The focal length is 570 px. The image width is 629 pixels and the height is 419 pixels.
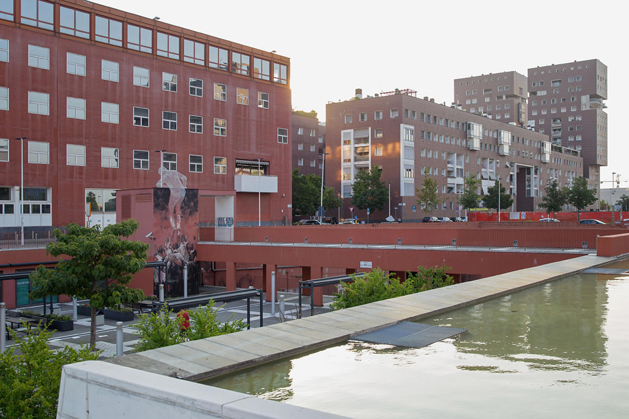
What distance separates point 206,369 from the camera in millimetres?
6660

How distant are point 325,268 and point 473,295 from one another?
2186 centimetres

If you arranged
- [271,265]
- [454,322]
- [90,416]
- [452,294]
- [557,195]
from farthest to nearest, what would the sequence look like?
[557,195] → [271,265] → [452,294] → [454,322] → [90,416]

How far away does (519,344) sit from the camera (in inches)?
327

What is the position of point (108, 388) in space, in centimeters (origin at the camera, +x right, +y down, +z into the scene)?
(-196, 170, 545)

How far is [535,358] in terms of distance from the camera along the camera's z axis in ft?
24.6

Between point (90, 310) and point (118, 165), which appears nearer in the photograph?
point (90, 310)

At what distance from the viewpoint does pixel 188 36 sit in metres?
51.4

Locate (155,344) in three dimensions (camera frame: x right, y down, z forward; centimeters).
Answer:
(-249, 212, 897)

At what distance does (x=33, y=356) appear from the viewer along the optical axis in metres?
7.40

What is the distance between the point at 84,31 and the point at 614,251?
40.0m

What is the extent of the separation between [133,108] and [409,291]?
123ft

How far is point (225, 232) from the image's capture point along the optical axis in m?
39.0

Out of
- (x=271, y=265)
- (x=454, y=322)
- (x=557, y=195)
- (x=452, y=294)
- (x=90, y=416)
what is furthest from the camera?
(x=557, y=195)

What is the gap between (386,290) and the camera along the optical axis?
47.8 feet

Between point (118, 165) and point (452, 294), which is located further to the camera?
point (118, 165)

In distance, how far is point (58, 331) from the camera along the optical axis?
23906 millimetres

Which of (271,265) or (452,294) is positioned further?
(271,265)

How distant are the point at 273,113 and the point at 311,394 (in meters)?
53.1

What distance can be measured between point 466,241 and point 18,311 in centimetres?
2122

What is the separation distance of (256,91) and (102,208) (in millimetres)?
19629

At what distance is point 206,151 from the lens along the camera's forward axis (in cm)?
5188

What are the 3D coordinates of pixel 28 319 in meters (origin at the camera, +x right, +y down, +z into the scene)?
(-11.61, 4.46, 23.17)
